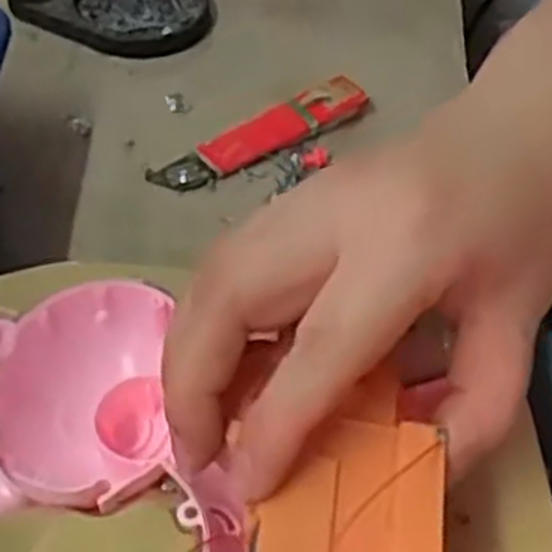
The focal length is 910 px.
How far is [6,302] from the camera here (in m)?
0.282

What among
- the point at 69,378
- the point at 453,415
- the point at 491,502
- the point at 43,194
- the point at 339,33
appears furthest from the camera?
the point at 339,33

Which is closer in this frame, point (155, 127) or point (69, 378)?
point (69, 378)

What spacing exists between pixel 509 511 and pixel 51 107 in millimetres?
274

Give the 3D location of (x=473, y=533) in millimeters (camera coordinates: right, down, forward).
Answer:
(57, 74, 255)

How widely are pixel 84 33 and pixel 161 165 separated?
95 mm

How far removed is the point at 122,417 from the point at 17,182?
146mm

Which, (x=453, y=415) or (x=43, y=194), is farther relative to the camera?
(x=43, y=194)

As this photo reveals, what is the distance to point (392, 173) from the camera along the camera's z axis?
0.218m

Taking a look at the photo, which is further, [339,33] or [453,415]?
[339,33]

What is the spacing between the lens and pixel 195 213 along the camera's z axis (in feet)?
1.240

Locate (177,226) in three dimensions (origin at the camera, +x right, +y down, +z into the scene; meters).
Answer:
(-0.039, -0.019, 0.370)

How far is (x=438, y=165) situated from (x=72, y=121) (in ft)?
0.790

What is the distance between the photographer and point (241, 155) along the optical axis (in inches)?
15.73

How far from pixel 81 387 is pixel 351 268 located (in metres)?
0.118

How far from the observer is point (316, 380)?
0.206 m

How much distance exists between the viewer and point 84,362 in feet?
0.951

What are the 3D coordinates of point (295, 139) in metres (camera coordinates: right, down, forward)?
(0.009, -0.060, 0.410)

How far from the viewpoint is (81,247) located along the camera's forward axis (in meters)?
0.357

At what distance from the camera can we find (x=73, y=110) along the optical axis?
423mm

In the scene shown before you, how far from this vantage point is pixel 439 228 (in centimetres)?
20.8

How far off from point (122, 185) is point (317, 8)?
0.162 m

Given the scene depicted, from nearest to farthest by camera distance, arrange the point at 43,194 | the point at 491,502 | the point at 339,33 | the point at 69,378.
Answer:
the point at 491,502, the point at 69,378, the point at 43,194, the point at 339,33
